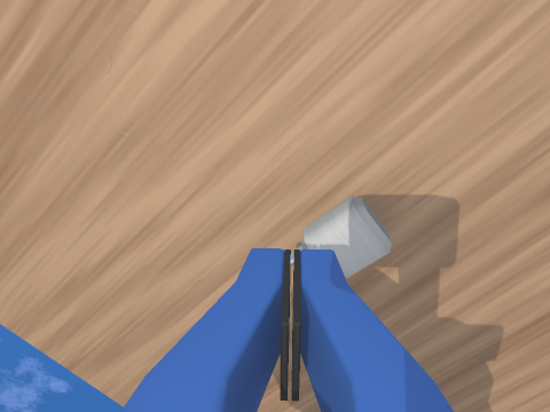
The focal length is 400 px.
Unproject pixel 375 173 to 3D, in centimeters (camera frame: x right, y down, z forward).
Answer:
(4.0, -1.3, 15.8)

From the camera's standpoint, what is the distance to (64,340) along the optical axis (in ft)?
0.680

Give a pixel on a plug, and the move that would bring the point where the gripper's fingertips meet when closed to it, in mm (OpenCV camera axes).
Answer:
(348, 235), offset (23, -11, 36)

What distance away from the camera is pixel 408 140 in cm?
15.2

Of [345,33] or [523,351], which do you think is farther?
[523,351]

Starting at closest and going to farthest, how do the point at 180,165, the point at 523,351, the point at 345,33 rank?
the point at 345,33, the point at 180,165, the point at 523,351

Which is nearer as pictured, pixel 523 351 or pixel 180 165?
pixel 180 165

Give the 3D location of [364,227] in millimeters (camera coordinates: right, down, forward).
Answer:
(34, 8, 148)

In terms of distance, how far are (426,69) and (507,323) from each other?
0.123m

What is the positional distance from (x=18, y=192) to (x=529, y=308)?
0.231 metres

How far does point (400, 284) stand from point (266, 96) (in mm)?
101

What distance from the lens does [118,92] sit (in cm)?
15.4

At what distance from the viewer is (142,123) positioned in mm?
158

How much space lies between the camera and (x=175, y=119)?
156 millimetres

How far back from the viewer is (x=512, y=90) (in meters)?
0.141

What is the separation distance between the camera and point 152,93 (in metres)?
0.153

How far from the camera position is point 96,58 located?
0.149m

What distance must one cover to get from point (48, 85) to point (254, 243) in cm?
10.1
